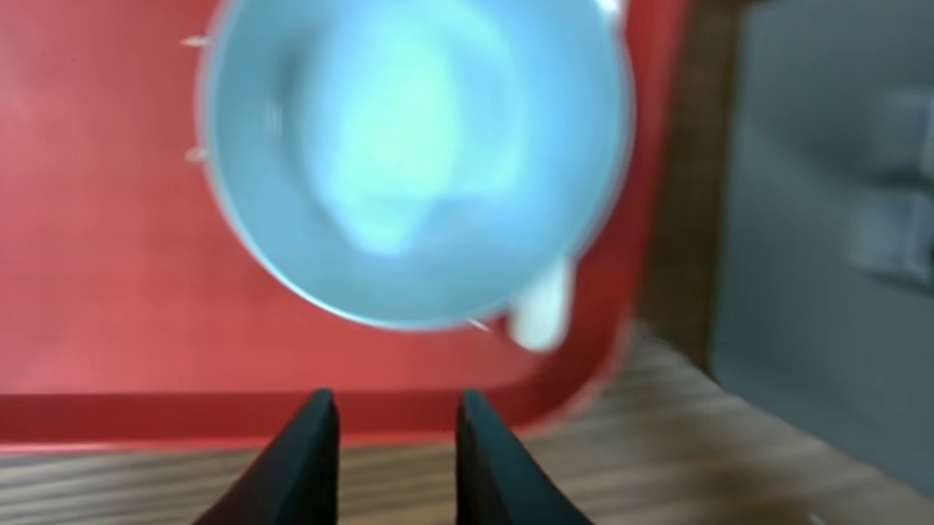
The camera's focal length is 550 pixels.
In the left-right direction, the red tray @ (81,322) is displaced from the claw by 4.3 in to the left.
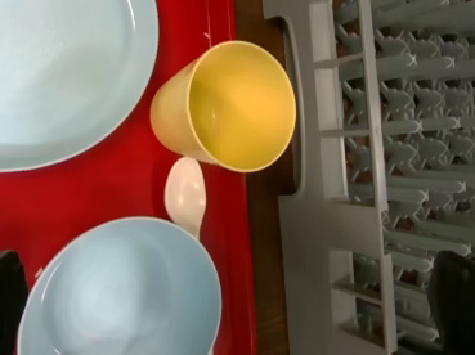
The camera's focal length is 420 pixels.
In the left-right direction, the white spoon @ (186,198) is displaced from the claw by 1.3 in to the left.
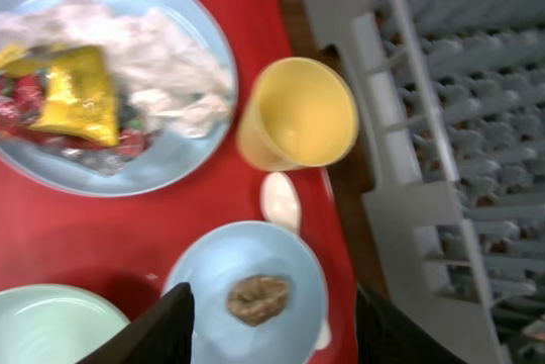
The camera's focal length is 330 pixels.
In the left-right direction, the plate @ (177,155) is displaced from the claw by 3.1 in to the left.
